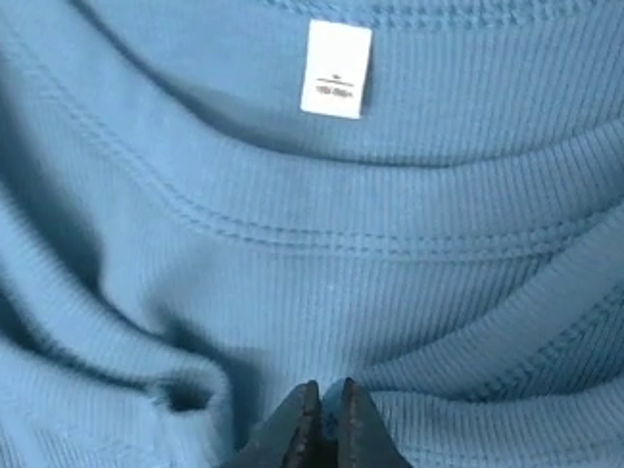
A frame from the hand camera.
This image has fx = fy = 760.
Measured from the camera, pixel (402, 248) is 14.7cm away.
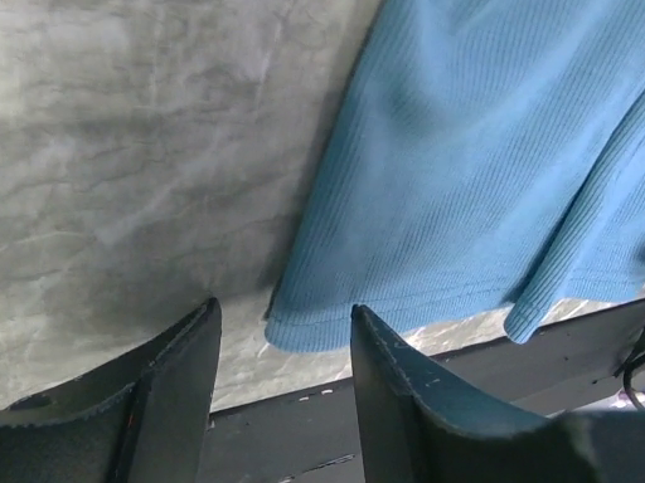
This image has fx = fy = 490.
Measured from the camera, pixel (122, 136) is 10.3cm away.
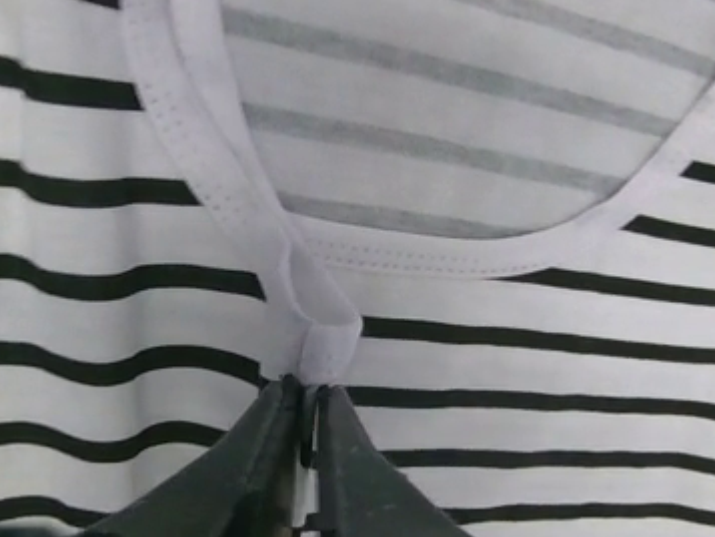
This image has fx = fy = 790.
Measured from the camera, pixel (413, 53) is 18.4cm away.
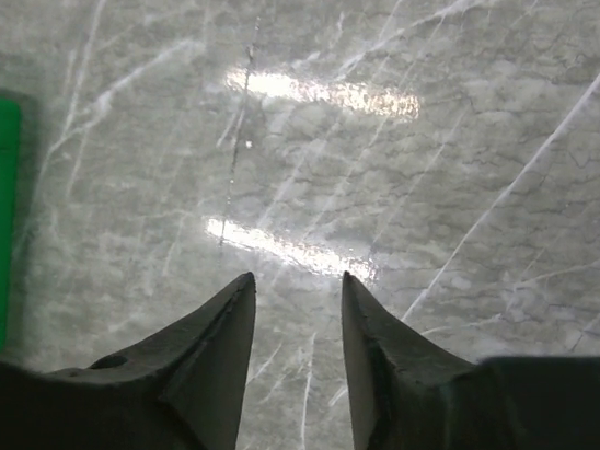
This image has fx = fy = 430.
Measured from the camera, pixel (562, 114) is 20.6cm away.
